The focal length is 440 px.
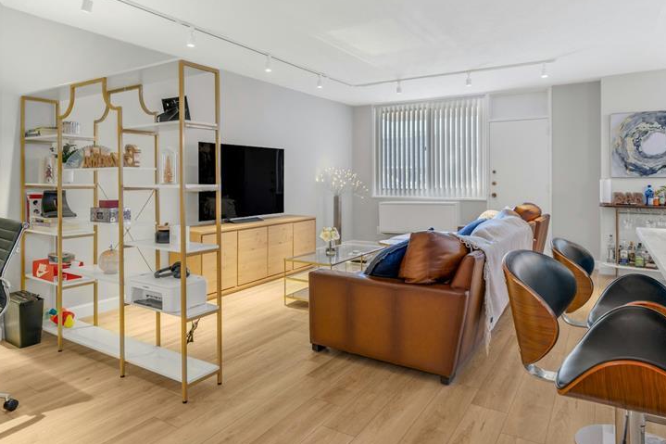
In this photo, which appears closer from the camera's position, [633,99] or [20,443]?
[20,443]

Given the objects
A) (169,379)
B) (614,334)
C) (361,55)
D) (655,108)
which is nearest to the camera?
(614,334)

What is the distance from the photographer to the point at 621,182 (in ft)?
19.8

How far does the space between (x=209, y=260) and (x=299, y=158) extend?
2.52m

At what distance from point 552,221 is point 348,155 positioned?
3.34m

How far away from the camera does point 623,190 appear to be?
604 cm

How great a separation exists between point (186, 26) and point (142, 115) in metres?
1.17

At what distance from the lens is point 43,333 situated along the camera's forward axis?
344 centimetres

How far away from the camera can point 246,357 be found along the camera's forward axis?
3.18m

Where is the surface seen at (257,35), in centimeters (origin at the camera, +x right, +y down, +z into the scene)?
(-69, -170, 388)

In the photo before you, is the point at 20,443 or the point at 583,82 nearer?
the point at 20,443

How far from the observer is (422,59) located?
4.85 m

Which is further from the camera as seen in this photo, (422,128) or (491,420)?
(422,128)

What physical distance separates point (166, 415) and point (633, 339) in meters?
2.13

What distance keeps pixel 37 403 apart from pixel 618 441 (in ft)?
8.94

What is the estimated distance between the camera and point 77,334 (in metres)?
3.20

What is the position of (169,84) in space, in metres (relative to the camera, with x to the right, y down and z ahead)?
(-1.74, -1.45, 4.48)

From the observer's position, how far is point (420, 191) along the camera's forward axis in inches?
298

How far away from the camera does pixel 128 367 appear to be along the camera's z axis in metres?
2.95

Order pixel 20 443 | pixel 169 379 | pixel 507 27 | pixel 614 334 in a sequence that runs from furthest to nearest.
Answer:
pixel 507 27
pixel 169 379
pixel 20 443
pixel 614 334

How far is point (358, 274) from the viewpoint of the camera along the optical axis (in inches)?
123

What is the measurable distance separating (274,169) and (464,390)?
3824mm

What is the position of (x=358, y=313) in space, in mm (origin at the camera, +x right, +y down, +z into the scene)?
(156, 605, 3053)
